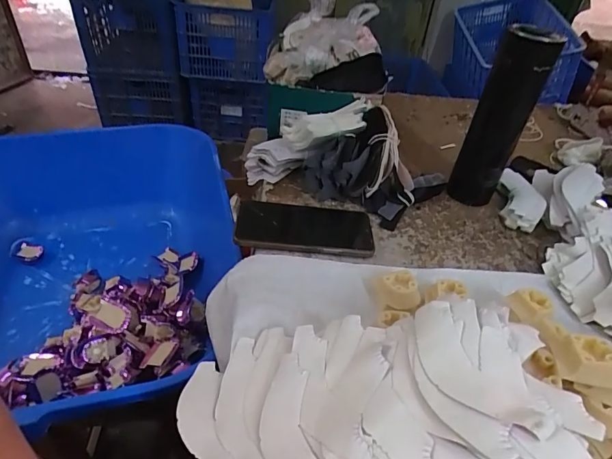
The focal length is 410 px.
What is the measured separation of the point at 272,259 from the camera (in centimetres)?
45.4

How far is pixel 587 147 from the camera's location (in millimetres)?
691

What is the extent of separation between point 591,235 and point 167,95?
1.705m

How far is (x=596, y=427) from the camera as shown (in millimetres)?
243

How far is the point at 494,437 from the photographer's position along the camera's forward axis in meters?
0.232

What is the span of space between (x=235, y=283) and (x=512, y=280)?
311 millimetres

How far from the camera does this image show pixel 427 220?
55.1cm

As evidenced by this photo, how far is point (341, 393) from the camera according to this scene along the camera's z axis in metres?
0.290

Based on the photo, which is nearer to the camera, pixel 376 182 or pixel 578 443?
pixel 578 443

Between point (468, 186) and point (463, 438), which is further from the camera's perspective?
point (468, 186)

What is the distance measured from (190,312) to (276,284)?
220mm

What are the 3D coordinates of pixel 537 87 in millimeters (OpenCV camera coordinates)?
(292, -179, 519)

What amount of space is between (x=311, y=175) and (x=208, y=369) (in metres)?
0.275

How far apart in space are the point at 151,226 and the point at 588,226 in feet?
2.500

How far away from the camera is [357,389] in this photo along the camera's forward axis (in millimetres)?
287

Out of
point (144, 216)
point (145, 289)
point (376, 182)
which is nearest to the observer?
point (376, 182)

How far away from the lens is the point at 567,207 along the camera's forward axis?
0.554m

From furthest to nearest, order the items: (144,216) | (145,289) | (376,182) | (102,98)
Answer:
1. (102,98)
2. (144,216)
3. (145,289)
4. (376,182)

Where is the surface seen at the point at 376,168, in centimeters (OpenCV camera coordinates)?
(9.4, -8.2, 55.2)

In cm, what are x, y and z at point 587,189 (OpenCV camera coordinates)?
(38.2, -5.4, 55.8)

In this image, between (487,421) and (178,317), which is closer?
(487,421)

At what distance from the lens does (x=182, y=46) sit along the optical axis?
1671 millimetres

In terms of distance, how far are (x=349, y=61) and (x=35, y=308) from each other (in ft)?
2.180
